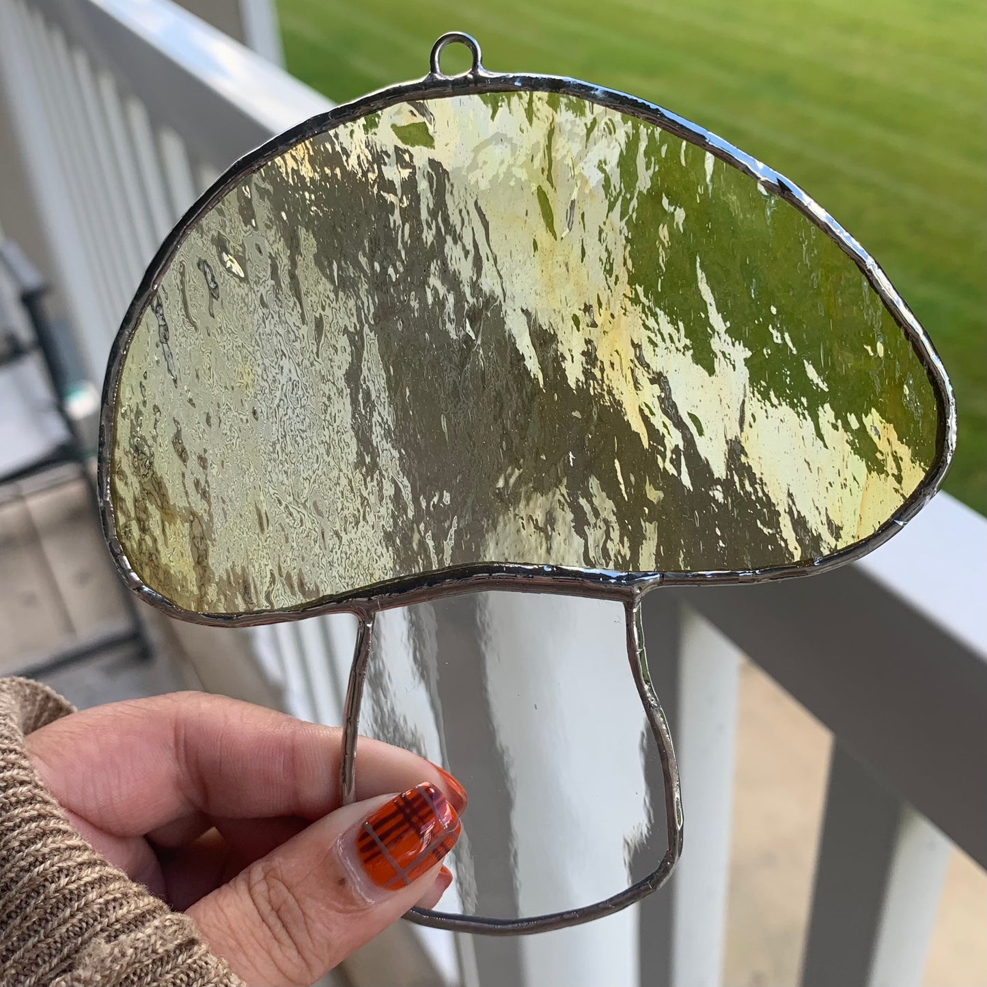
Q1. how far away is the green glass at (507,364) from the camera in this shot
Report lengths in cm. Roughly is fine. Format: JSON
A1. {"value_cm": 25}

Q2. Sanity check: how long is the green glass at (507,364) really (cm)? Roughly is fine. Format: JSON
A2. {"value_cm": 14}

